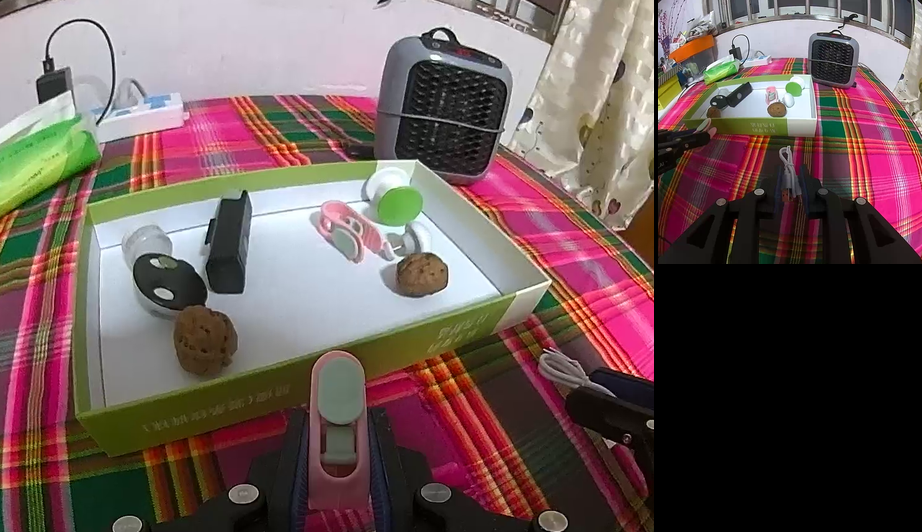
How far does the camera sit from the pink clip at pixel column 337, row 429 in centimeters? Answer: approximately 10.4cm
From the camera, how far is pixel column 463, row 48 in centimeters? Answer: approximately 27.7cm
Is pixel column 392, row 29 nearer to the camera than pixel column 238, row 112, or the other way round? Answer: pixel column 238, row 112
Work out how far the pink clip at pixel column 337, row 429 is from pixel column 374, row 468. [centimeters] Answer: approximately 2.0cm
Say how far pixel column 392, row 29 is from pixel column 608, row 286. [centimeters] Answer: approximately 49.7cm
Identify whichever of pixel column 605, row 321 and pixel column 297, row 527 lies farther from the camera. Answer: pixel column 605, row 321
